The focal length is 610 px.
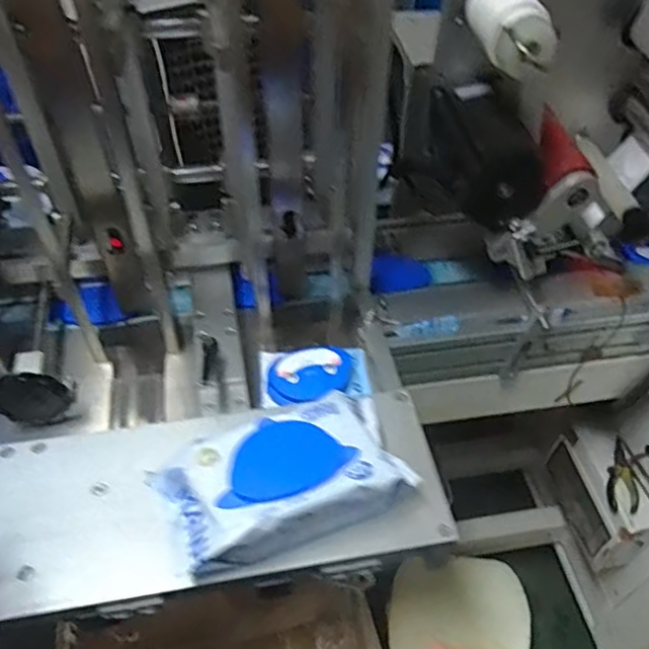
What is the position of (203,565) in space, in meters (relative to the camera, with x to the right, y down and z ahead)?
(-0.098, 0.194, 0.465)

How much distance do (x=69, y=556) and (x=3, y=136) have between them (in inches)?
17.13

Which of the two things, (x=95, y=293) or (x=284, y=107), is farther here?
(x=95, y=293)

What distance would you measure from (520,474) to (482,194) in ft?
3.141

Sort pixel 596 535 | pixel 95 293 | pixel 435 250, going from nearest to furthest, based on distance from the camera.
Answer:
pixel 95 293, pixel 435 250, pixel 596 535

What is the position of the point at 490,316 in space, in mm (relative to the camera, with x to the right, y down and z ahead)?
(219, -7, 804)

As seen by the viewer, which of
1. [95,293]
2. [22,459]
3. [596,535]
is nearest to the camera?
[22,459]

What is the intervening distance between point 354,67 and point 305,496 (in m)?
0.436

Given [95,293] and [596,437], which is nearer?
[95,293]

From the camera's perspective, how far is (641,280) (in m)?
0.848

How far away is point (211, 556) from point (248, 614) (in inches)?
33.63

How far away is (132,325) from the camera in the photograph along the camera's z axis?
78.1cm

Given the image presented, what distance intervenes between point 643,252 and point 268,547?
0.724m

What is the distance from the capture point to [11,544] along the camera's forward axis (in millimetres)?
521

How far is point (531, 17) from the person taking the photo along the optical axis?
1.933 feet

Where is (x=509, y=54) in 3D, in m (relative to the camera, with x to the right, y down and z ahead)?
(0.176, -0.250, 0.614)

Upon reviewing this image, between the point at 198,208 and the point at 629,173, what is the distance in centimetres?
54.0

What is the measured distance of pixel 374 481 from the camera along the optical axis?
49.9cm

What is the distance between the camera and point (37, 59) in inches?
24.31

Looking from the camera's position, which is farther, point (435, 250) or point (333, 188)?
point (435, 250)

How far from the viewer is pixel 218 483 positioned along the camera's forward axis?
0.483m

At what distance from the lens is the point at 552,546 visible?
134.4 centimetres

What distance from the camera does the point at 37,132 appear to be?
2.200 feet
